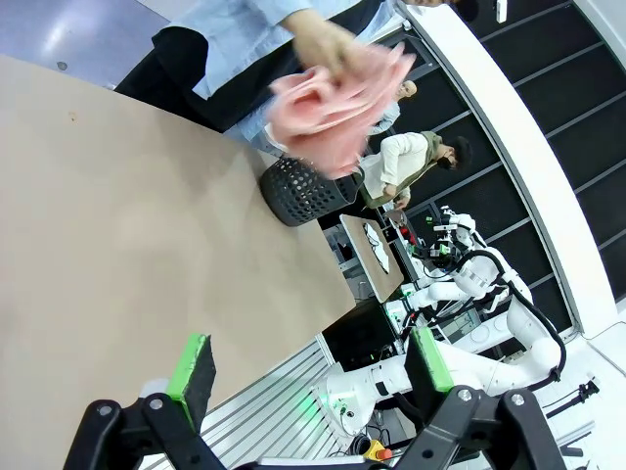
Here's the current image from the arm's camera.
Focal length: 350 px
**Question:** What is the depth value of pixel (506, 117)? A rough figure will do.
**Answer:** 4.1 metres

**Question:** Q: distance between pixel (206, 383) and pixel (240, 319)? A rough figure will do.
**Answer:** 0.5 metres

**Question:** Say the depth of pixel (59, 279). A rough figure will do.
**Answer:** 0.3 metres

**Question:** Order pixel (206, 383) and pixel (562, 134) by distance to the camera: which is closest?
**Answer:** Pixel (206, 383)

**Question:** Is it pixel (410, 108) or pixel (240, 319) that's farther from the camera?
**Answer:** Pixel (410, 108)

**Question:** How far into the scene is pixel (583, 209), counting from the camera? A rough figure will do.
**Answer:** 3.7 metres

